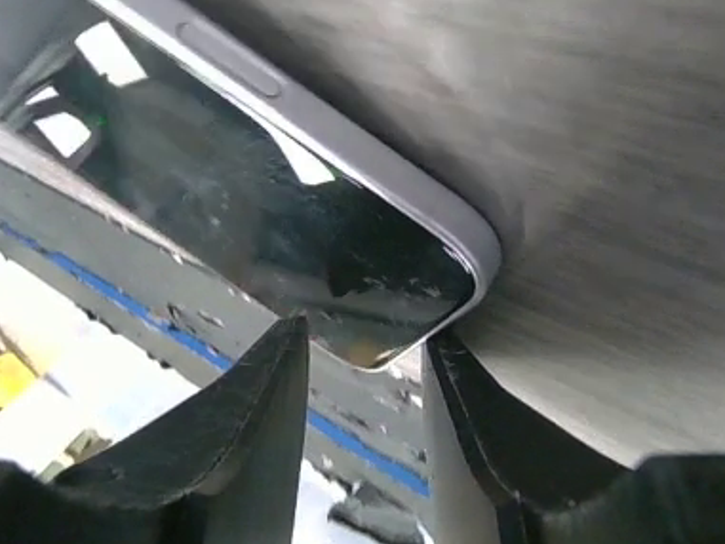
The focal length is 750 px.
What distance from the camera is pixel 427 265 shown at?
0.376 ft

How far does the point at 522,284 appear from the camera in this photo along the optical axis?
0.12m

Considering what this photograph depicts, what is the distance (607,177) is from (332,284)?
60 mm

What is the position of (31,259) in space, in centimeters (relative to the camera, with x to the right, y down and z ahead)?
(-16.5, -0.6, 37.3)

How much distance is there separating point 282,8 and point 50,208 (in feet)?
0.68

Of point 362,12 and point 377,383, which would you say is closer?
point 362,12

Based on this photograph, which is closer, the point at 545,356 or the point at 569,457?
the point at 569,457

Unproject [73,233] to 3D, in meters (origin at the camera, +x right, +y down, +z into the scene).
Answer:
(-0.111, -0.015, 0.288)

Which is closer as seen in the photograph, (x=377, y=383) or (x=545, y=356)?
(x=545, y=356)

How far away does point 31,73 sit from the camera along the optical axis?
0.444 feet

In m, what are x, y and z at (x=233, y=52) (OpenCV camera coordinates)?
(-0.019, -0.033, 0.110)

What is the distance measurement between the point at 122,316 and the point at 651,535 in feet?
1.03

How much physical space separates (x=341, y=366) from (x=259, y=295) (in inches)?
1.89

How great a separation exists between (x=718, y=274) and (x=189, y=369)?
0.835ft

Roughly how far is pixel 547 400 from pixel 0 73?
0.392 ft

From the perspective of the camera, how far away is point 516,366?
13.9cm

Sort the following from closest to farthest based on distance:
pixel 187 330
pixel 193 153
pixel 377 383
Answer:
pixel 193 153 → pixel 377 383 → pixel 187 330

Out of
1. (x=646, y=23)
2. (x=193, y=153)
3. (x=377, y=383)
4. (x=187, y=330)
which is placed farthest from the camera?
(x=187, y=330)

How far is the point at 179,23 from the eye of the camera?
109 millimetres

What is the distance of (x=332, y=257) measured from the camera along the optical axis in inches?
5.09

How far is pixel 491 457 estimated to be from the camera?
0.08m

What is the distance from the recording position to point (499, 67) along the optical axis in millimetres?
89

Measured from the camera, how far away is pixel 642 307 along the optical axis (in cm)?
10.3
